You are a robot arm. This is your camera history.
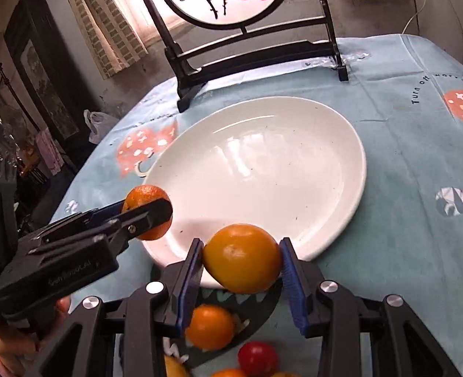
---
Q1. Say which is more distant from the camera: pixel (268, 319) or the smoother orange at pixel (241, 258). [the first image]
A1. Pixel (268, 319).

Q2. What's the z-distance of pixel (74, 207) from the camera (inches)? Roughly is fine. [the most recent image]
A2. 15 in.

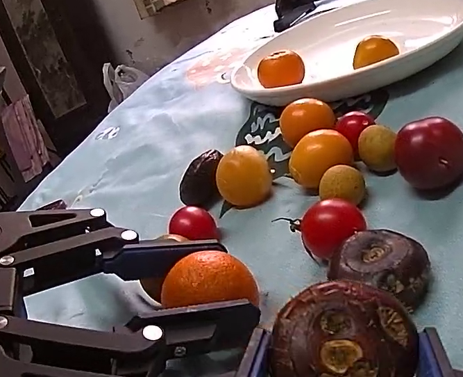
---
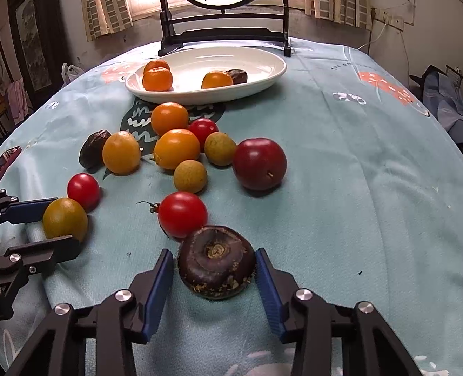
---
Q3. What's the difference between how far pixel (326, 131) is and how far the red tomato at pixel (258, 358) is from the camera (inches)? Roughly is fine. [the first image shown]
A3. 5 in.

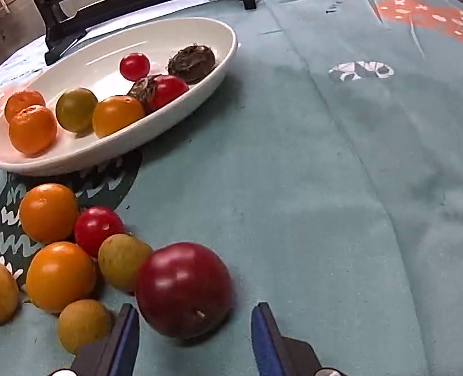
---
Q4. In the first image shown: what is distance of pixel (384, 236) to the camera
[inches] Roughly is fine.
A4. 6 in.

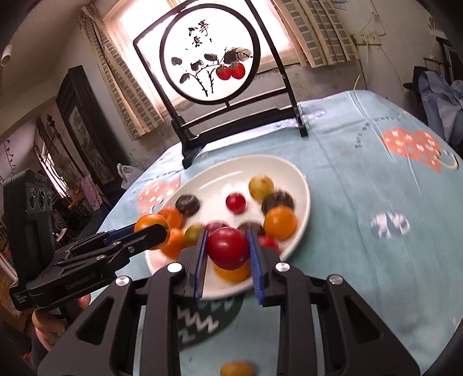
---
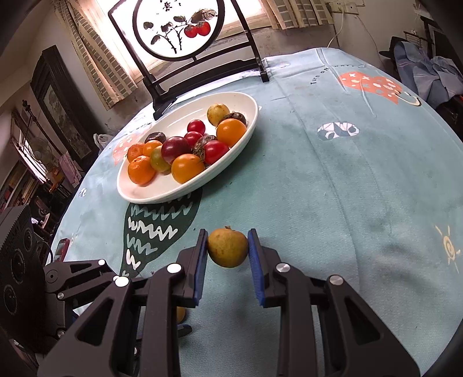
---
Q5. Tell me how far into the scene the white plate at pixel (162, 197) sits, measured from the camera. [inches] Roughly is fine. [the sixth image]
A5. 7 in.

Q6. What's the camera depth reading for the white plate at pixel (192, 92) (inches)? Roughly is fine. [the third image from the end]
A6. 9 in.

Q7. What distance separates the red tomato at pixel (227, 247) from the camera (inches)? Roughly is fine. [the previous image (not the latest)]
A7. 4 in.

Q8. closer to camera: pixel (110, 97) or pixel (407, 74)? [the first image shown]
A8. Pixel (407, 74).

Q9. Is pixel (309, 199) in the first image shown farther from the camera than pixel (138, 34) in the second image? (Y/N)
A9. N.

